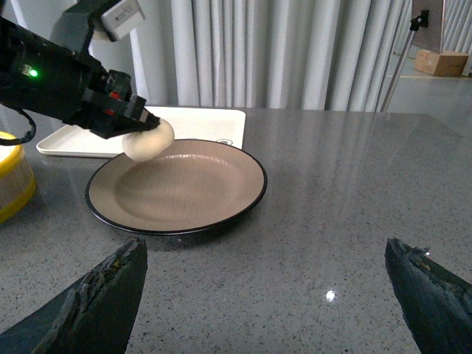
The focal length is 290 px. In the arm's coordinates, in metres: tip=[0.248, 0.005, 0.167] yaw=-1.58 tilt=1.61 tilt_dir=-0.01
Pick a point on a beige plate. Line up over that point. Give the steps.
Beige plate: pixel (200, 184)
Going straight down, the gripper lands: below the picture
Offset right in the picture ≈ -0.061 m
Offset up in the picture ≈ 0.274 m
Picture right, in the arm's axes = (cos(yaw), sin(yaw)) = (cos(-1.58), sin(-1.58)) = (-0.009, -1.000)
Picture up, in the arm's axes = (-sin(yaw), cos(yaw)) = (1.000, -0.009)
Move = offset right × picture right + offset up × picture up = -0.061 × (-0.009, -1.000) + 0.274 × (1.000, -0.009) = (0.275, 0.059) m
Goal = tip + move = (0.248, 0.005) + (0.275, 0.059) = (0.523, 0.064) m
Length of the move = √(0.275² + 0.059²) = 0.281 m
Already lined up (within 0.02 m)? 0.281 ≥ 0.02, so no
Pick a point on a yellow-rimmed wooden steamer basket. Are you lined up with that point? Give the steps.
Yellow-rimmed wooden steamer basket: pixel (17, 177)
Going straight down, the gripper lands: below the picture
Offset right in the picture ≈ -0.297 m
Offset up in the picture ≈ 0.257 m
Picture right, in the arm's axes = (cos(yaw), sin(yaw)) = (cos(-1.58), sin(-1.58)) = (-0.009, -1.000)
Picture up, in the arm's axes = (-sin(yaw), cos(yaw)) = (1.000, -0.009)
Move = offset right × picture right + offset up × picture up = -0.297 × (-0.009, -1.000) + 0.257 × (1.000, -0.009) = (0.260, 0.295) m
Goal = tip + move = (0.248, 0.005) + (0.260, 0.295) = (0.508, 0.300) m
Length of the move = √(0.260² + 0.295²) = 0.393 m
Lined up (within 0.02 m)? 0.393 ≥ 0.02, so no
